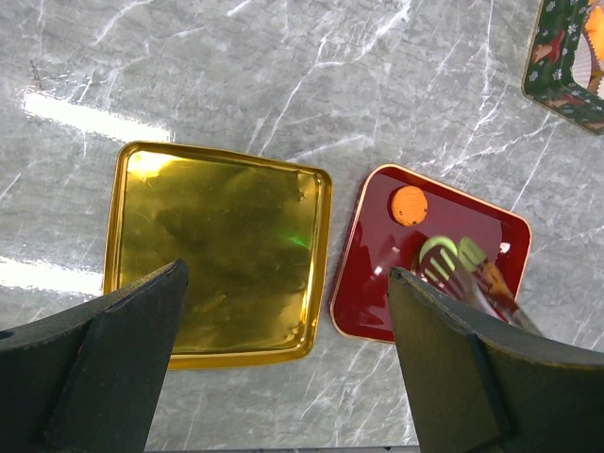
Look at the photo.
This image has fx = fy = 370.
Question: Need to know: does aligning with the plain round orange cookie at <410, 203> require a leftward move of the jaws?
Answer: No

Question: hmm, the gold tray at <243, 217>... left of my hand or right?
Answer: Left

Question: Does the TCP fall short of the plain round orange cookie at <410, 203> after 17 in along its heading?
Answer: No

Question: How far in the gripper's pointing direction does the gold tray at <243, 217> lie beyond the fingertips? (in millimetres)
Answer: 126 mm

